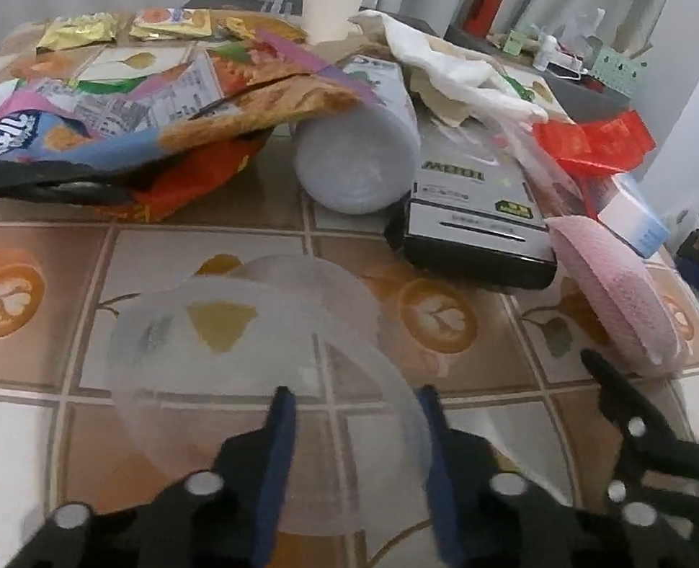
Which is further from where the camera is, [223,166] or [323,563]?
[223,166]

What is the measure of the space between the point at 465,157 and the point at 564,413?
0.538 feet

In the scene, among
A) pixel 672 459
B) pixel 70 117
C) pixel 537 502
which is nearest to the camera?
pixel 537 502

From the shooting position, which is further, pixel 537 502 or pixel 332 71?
pixel 332 71

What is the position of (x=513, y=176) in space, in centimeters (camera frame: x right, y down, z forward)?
(10.3, -6.7, 26.0)

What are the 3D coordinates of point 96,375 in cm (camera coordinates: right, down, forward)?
(-9.5, 3.4, 14.5)

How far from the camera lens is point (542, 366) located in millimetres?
201

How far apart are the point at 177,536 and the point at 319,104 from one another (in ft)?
0.53

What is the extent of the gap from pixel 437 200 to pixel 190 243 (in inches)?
5.00

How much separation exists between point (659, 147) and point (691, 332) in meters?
1.27

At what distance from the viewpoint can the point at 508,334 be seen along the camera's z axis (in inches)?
8.30

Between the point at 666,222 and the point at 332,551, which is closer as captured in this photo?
the point at 332,551

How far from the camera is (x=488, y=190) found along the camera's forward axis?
0.24 meters

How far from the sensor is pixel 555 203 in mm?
289

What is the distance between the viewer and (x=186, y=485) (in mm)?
75

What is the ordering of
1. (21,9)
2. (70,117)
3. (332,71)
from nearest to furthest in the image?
(70,117), (332,71), (21,9)

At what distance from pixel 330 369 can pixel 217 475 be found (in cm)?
9.5

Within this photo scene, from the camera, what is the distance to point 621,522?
6.1 centimetres

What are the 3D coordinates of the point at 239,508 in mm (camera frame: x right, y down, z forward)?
(-20, 41, 73)

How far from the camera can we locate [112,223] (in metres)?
0.20

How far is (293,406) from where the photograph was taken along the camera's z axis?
111mm

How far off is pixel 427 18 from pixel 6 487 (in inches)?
50.59

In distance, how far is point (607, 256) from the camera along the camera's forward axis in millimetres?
185
